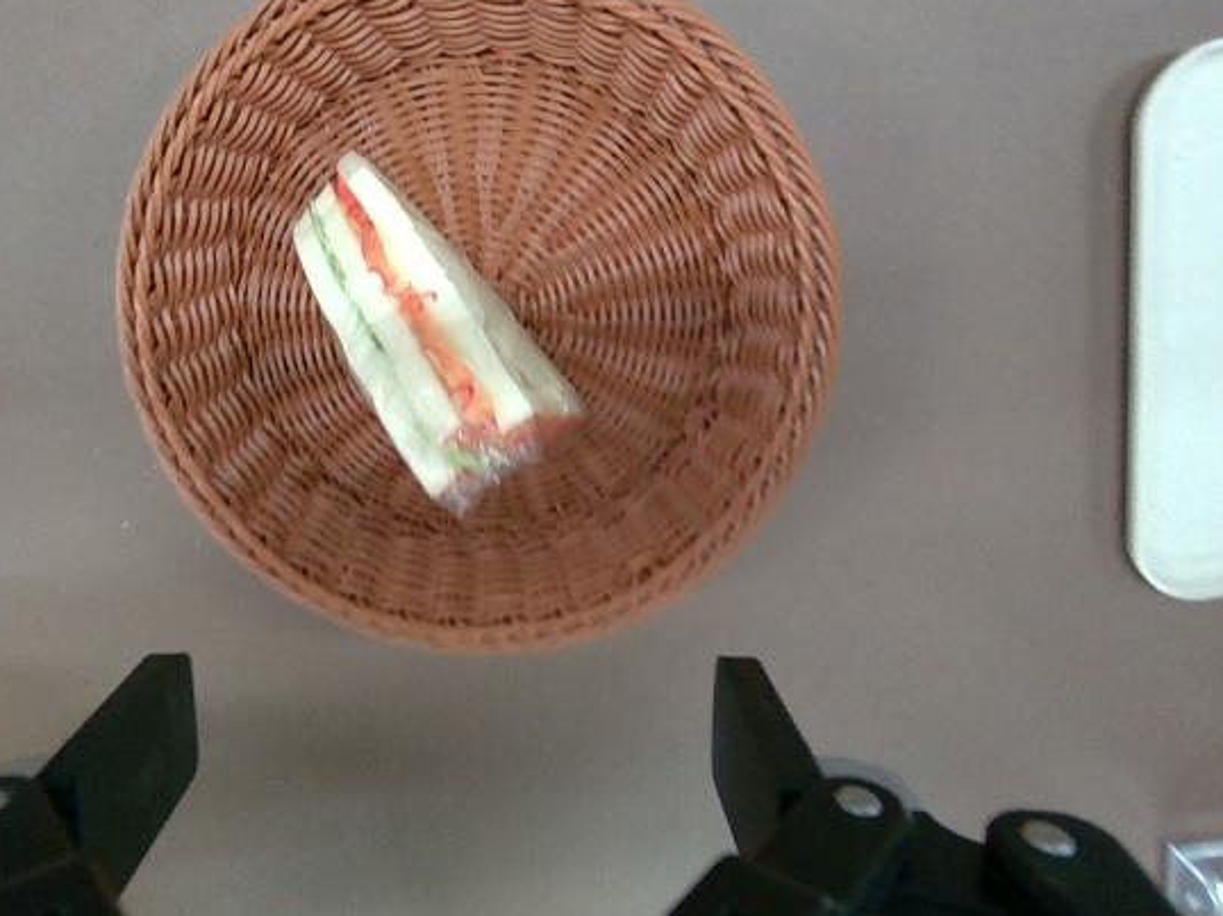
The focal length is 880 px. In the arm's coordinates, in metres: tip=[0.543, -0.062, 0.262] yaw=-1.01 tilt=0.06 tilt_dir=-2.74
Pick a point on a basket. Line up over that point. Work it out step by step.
Basket: pixel (614, 164)
Where the gripper would land: (491, 455)
Gap right in the image ≈ 0.050 m
Gap up in the image ≈ 0.095 m
Image right, in the arm's axes = (cos(yaw), sin(yaw)) = (cos(-1.01), sin(-1.01)) = (0.532, -0.847)
Image up, in the arm's axes = (-sin(yaw), cos(yaw)) = (0.847, 0.532)
Move = gap right × image right + gap up × image up = 0.050 × (0.532, -0.847) + 0.095 × (0.847, 0.532) = (0.107, 0.008) m
New position = tip + move = (0.543, -0.062) + (0.107, 0.008) = (0.650, -0.054) m
Distance to move = √(0.107² + 0.008²) = 0.107 m
Lined up before moving (within 0.02 m)? 0.107 ≥ 0.02, so no
